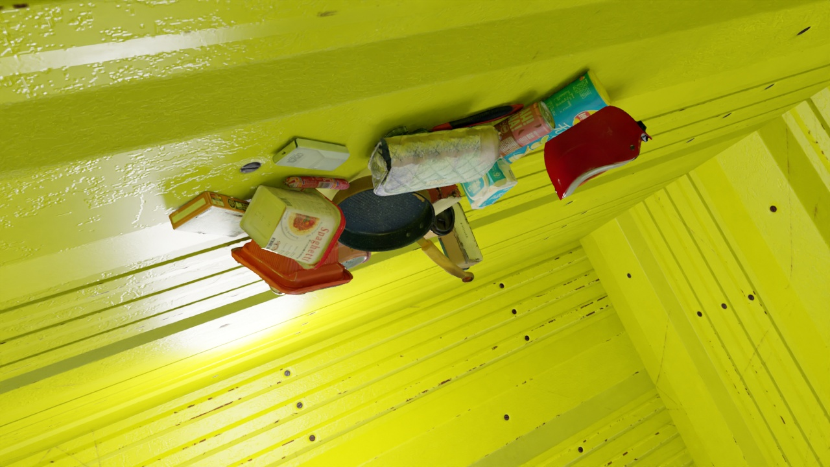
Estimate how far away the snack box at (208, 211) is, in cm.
91.7
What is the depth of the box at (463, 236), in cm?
145.7
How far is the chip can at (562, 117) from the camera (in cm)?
107.8
